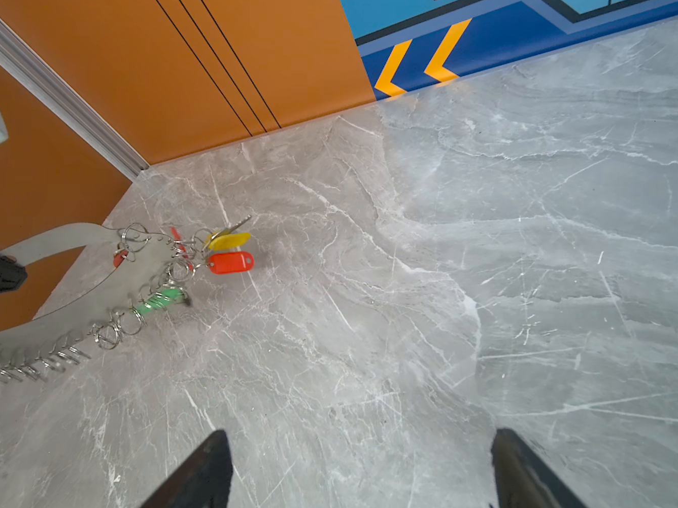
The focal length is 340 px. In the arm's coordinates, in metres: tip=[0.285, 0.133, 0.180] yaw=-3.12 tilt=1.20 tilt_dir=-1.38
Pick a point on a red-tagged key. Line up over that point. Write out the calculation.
Red-tagged key: at (228, 262)
Where the gripper would land: (465, 506)
Error right in the picture ≈ -0.234 m
Error up in the picture ≈ 0.239 m
Picture right, in the arm's axes = (cos(yaw), sin(yaw)) = (cos(-3.12), sin(-3.12)) = (-1.000, -0.022)
Picture up, in the arm's axes = (-sin(yaw), cos(yaw)) = (0.022, -1.000)
Move = error right × picture right + error up × picture up = -0.234 × (-1.000, -0.022) + 0.239 × (0.022, -1.000) = (0.239, -0.234) m
Target = tip + move = (0.285, 0.133) + (0.239, -0.234) = (0.524, -0.101) m
Distance to move = √(0.239² + (-0.234)²) = 0.334 m
Lined up to begin with (within 0.02 m)? 0.334 ≥ 0.02, so no
